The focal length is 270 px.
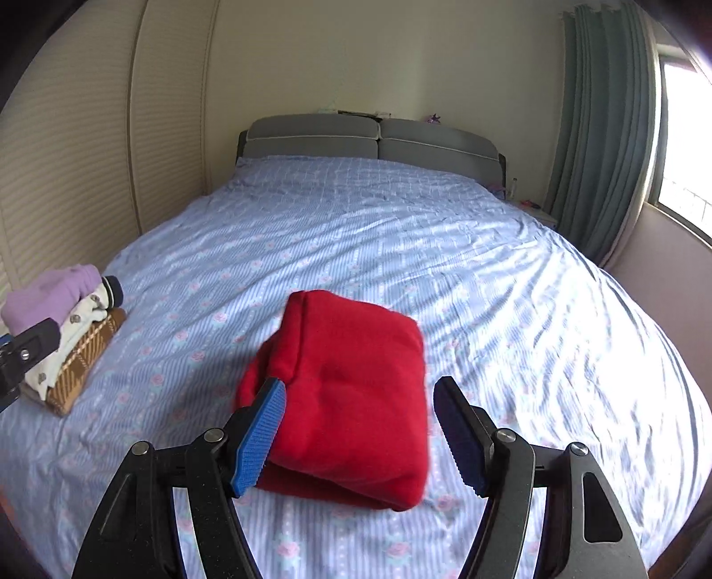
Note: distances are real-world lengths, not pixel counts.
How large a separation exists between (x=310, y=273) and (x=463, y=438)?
1.543ft

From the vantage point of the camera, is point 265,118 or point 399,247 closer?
point 399,247

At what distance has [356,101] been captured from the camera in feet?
5.304

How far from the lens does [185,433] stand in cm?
24.6

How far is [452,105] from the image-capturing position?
160.9 centimetres

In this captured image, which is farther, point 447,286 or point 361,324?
point 447,286

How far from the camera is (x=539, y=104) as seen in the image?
148.0 centimetres

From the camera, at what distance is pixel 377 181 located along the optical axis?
122.6 cm

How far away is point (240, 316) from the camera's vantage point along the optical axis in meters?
0.404

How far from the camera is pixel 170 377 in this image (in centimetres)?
30.0

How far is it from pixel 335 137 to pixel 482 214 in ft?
3.566

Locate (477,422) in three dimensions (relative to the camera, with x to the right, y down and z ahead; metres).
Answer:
(0.039, 0.038, 0.078)

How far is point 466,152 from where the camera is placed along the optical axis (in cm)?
157.8

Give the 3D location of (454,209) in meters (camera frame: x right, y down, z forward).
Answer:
(0.404, -0.414, 1.067)

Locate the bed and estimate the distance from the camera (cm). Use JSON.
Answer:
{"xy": [401, 232], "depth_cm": 72.2}

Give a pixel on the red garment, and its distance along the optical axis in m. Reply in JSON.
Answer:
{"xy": [352, 397], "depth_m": 0.228}

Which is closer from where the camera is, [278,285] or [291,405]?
[291,405]

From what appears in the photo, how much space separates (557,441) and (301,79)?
2.334 metres

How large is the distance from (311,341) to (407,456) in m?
0.138
